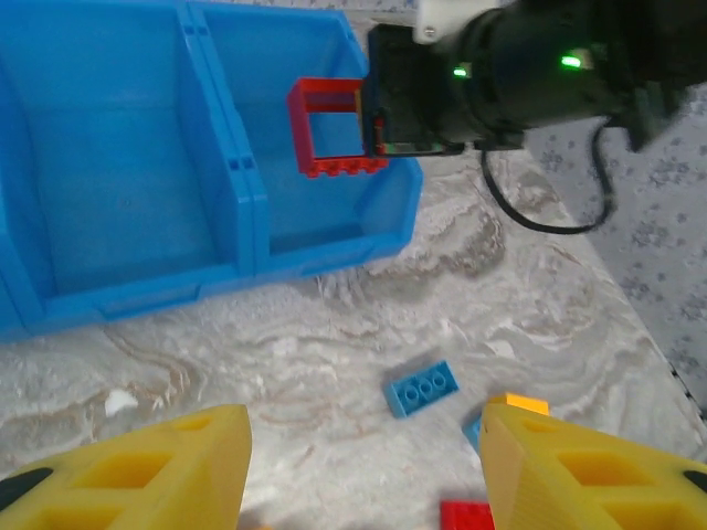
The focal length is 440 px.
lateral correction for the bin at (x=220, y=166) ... left
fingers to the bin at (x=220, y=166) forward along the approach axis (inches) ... 10.0
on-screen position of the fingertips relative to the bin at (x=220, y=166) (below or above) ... below
